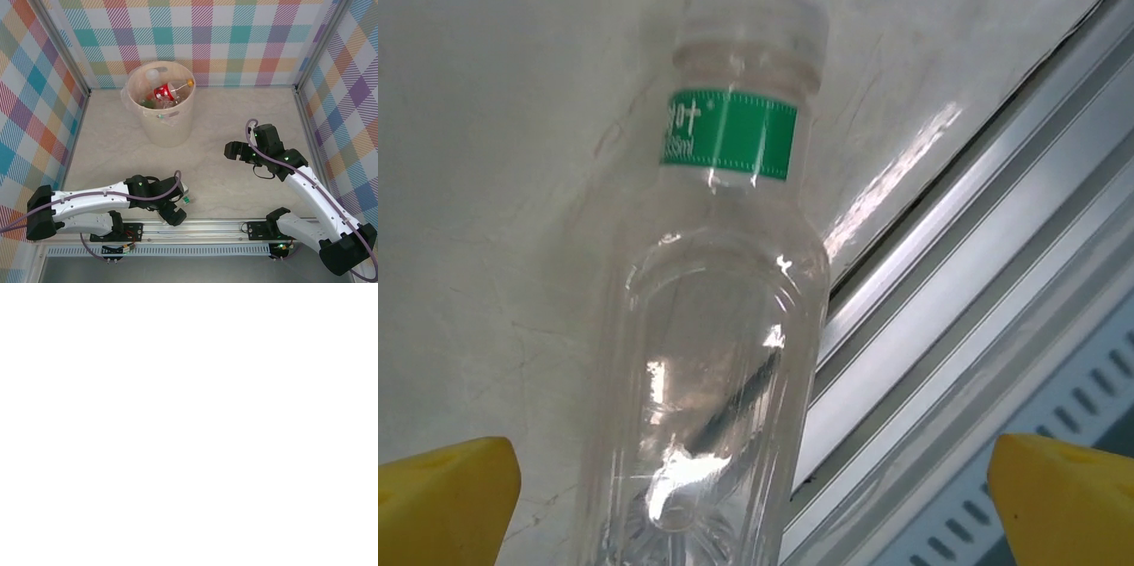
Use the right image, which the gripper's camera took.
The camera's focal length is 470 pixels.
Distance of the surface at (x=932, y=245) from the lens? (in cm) Approximately 17.3 cm
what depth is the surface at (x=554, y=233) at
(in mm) Approximately 151 mm
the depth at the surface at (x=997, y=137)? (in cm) Approximately 16.7 cm
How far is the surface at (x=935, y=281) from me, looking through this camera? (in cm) Approximately 17.6 cm
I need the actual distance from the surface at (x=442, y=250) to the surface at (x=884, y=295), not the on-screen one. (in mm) Approximately 150 mm
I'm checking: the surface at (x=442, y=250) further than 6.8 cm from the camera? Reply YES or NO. YES
